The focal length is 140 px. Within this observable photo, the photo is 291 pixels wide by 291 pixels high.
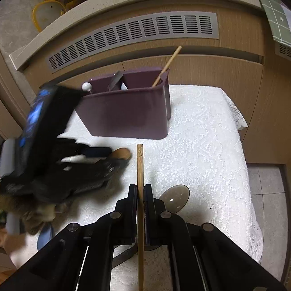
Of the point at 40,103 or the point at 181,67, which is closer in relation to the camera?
the point at 40,103

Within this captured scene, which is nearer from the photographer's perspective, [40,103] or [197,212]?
[40,103]

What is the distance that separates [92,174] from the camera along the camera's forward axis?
5.32 inches

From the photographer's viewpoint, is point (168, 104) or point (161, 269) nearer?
point (161, 269)

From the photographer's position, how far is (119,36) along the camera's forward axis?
29.2 cm

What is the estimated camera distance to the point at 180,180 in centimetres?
19.1

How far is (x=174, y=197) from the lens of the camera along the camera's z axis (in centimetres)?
16.7

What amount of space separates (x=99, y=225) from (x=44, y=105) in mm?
88

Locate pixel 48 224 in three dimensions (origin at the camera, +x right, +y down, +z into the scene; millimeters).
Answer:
(-169, 138, 167)

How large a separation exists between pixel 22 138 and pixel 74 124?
287 millimetres

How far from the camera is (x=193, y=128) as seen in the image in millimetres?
251

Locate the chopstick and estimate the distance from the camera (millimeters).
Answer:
[140,170], 117 millimeters

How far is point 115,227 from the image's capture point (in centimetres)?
6.6

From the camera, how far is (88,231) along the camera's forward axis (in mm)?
60

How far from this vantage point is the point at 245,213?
13.2cm

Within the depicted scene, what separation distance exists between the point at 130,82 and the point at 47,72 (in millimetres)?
436

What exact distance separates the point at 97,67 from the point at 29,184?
1.430 feet

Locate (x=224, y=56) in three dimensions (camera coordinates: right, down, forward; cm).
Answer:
(22.4, -25.1, 27.7)
